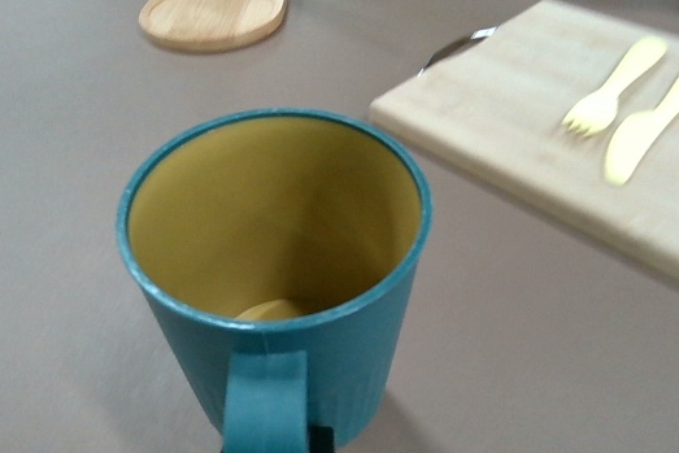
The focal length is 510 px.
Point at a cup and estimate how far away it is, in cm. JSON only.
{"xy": [282, 306], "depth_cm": 20.8}
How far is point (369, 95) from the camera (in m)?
0.390
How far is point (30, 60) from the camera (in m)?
0.448
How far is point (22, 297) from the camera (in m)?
0.273
